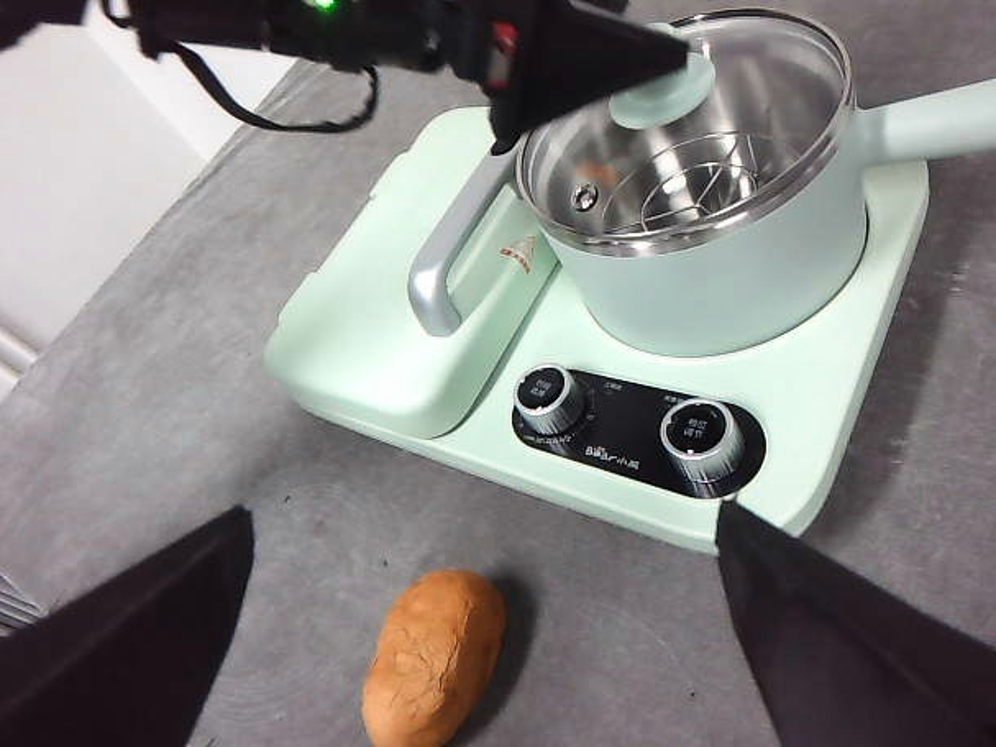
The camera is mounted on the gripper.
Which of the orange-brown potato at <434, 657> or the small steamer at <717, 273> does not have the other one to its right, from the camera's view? the small steamer
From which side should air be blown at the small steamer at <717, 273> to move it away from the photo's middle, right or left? left
